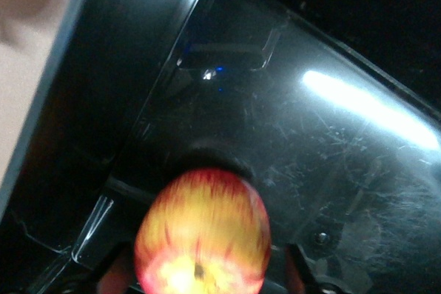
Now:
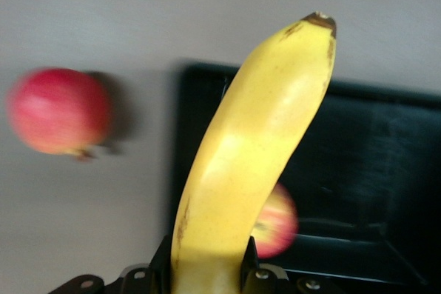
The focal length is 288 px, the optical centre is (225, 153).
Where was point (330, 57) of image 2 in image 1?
moved
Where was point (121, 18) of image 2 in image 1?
out of view
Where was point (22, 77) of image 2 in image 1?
out of view
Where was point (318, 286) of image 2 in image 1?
on the gripper
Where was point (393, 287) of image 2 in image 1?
out of view
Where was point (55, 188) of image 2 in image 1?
out of view
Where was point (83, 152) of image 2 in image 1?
out of view
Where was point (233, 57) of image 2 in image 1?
out of view
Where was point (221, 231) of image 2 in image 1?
out of view
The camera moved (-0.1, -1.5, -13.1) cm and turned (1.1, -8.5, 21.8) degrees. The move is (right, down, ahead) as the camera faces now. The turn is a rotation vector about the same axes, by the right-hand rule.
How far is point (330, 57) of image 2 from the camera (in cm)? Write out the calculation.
Same point in image 1: it moved, so can't triangulate
Estimated depth: about 11.3 cm
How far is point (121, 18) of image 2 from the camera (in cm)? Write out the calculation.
Same point in image 1: out of view, so can't triangulate
Estimated depth: about 27.0 cm
